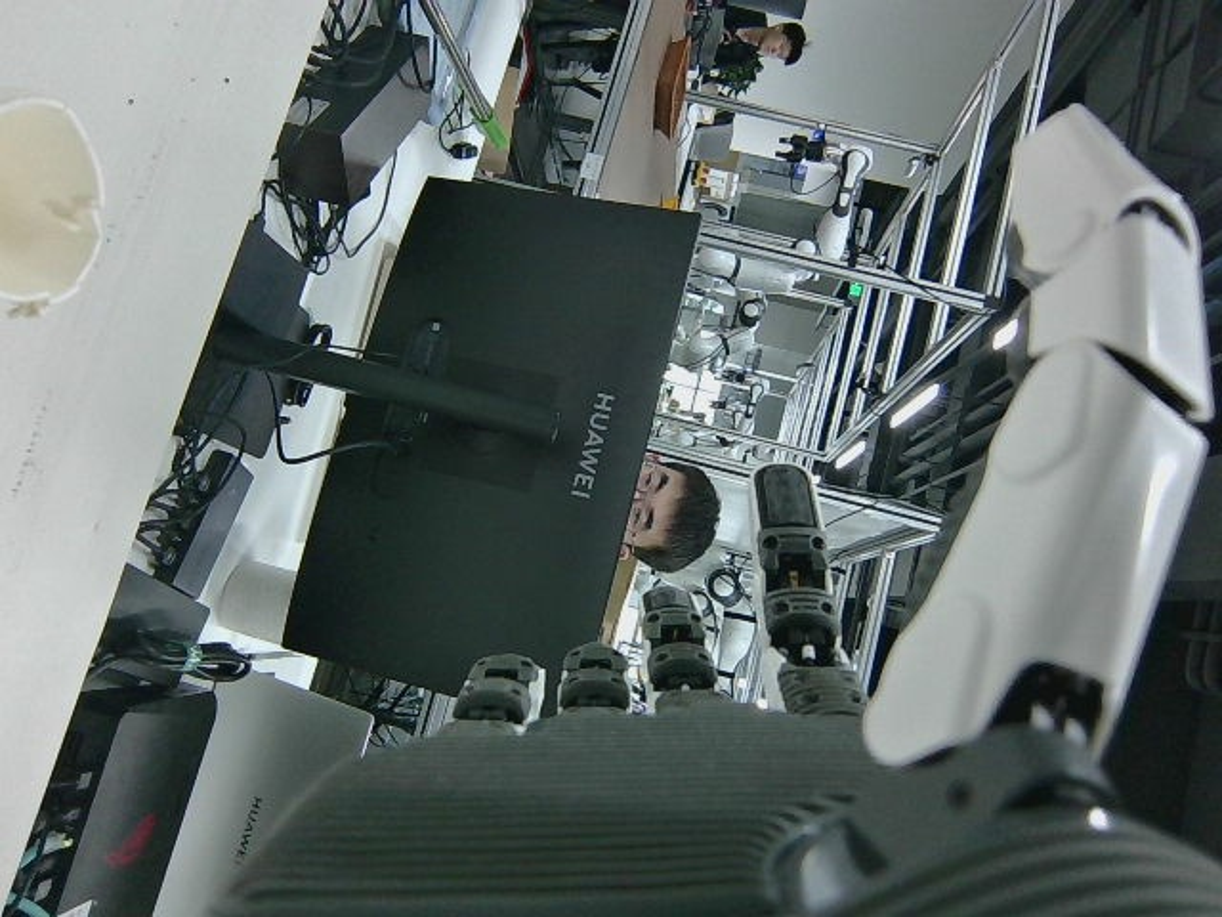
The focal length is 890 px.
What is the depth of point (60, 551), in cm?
57.9
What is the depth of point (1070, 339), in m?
0.096
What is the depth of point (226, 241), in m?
0.672
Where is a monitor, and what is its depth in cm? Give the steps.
Pixel: (464, 545)
Edges: (426, 687), (554, 195)
Apparent size = sqrt((554 - 426)**2 + (687 - 195)**2) = 508 px
Real size ~ 50.8 cm
Distance from the camera = focal length * real size / apparent size = 890 * 50.8 / 508 = 89.0 cm
